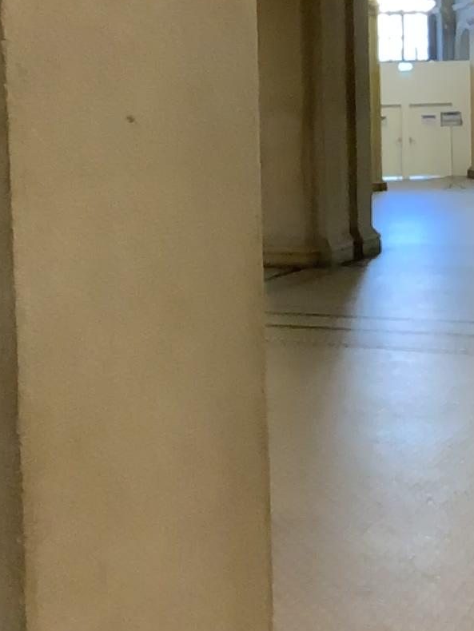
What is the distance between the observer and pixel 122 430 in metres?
1.60

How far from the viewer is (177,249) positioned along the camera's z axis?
1700 millimetres

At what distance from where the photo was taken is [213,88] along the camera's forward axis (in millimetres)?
1745

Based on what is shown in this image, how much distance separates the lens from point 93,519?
61.0 inches

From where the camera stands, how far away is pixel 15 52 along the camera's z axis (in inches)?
52.7

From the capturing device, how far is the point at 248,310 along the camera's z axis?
1885mm
